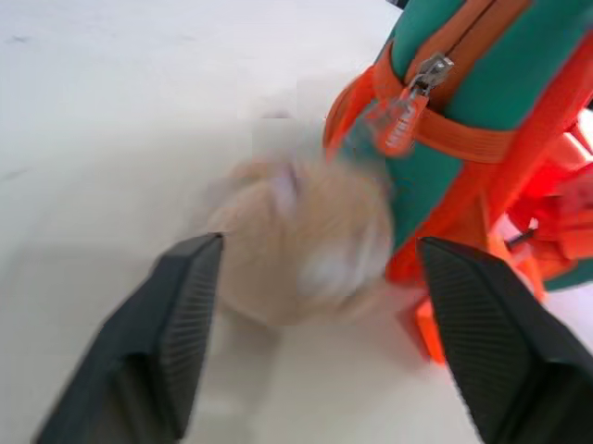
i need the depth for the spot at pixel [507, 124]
Around 0.137 meters.
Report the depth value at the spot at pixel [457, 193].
Around 0.156 meters.
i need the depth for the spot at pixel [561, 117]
Around 0.132 meters.
